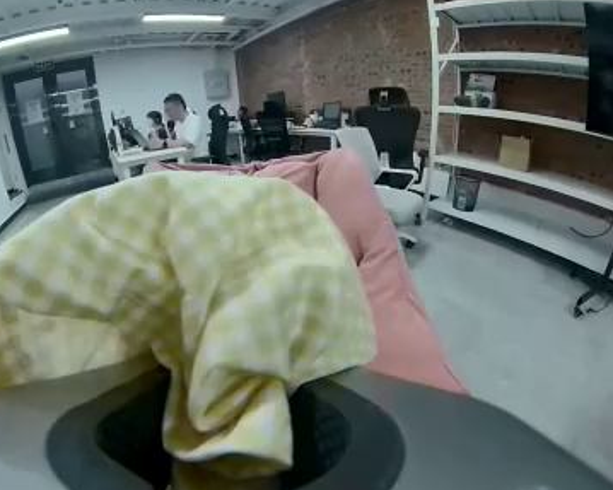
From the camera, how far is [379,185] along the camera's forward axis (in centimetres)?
208.3

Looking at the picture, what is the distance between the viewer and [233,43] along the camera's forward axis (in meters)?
4.215

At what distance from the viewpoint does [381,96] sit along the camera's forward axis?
71.86 inches

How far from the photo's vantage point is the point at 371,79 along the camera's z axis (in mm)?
2936

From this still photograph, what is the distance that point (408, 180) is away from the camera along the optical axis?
1.961m

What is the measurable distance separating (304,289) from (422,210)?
8.545 feet

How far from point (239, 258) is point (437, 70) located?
8.391 ft

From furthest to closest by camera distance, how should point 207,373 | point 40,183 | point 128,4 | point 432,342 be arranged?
point 40,183, point 128,4, point 432,342, point 207,373

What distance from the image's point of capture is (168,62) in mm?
3687

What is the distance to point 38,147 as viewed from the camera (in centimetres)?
284.7

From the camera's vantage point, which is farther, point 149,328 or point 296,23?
point 296,23

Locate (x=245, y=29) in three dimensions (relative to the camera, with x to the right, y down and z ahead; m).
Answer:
(-0.928, -4.072, 3.851)

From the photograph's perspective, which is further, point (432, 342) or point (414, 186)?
point (414, 186)

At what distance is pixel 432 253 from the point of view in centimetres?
198.0

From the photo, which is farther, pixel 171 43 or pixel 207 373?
pixel 171 43

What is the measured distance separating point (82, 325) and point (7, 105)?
599.9 cm

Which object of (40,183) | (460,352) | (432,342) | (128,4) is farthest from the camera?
(40,183)

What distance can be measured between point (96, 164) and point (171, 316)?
5502 mm

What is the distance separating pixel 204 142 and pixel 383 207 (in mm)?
2333

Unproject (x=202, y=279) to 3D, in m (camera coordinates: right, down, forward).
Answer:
(-0.033, 0.012, 0.079)

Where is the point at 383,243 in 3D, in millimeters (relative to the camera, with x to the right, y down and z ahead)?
(179, -3, 615)

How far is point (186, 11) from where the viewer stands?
255.7 centimetres

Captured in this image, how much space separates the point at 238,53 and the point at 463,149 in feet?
15.536
